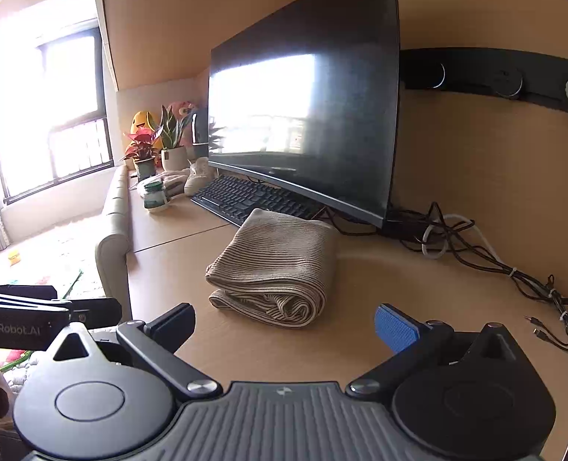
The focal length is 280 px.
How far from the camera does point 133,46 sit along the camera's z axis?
819mm

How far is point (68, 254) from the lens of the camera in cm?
210.5

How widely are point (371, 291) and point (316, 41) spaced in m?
0.419

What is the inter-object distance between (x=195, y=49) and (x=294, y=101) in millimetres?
984

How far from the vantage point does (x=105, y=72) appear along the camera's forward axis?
7.661ft

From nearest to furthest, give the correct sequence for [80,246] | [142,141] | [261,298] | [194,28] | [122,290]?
[261,298] < [122,290] < [194,28] < [142,141] < [80,246]

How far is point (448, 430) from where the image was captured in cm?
3.8

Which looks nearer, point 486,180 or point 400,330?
point 400,330

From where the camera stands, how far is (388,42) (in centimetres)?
28.0

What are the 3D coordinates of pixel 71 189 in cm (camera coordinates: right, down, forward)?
(-274.7, -57.0, 281.4)

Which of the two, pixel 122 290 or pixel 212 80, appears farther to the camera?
pixel 212 80

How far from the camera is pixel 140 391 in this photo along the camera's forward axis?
0.164 ft

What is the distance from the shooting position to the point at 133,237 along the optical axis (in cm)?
63.5

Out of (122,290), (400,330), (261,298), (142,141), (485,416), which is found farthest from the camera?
(142,141)

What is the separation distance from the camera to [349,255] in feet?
1.535

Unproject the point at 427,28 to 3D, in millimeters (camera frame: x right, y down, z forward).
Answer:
(254, -367, 350)

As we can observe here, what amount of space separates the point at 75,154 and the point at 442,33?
3.862 meters

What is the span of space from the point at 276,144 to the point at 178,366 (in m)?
0.540

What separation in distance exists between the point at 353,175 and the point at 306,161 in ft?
0.386

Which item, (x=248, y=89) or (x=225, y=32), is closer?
(x=248, y=89)

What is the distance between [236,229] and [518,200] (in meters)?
0.552

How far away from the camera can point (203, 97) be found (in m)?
1.629

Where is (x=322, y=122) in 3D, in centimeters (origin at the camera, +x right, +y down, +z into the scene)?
(6.1, -17.7, 42.8)
